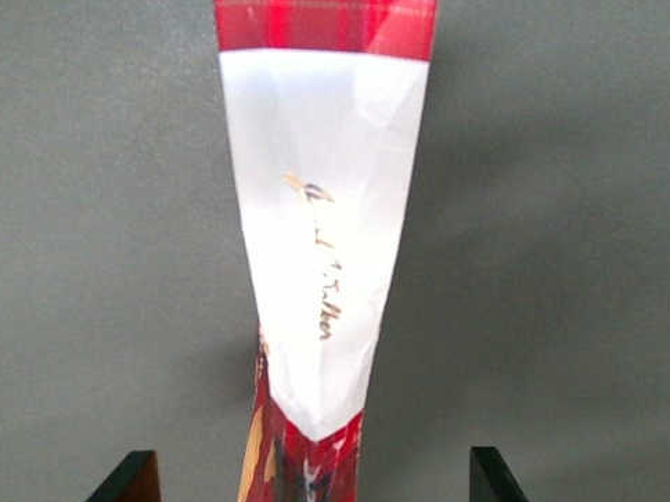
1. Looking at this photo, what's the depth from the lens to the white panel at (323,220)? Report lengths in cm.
10.5 cm.
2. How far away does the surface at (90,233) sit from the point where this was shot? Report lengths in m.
0.213 m.
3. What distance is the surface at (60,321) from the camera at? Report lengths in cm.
22.2 cm.
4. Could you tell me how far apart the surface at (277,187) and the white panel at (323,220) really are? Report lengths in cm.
1.1 cm.
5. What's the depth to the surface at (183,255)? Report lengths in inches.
8.4 in.
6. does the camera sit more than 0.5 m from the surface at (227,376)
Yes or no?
No.
